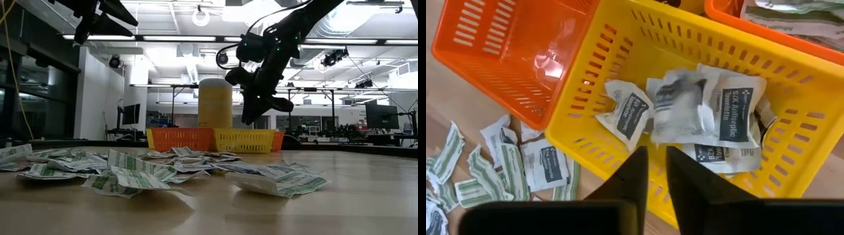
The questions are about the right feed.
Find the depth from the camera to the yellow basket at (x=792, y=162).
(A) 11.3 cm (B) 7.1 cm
(A) 11.3 cm
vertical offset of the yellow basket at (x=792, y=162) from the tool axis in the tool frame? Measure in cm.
0.7 cm down
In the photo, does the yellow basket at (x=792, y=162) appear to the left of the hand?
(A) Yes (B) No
(B) No
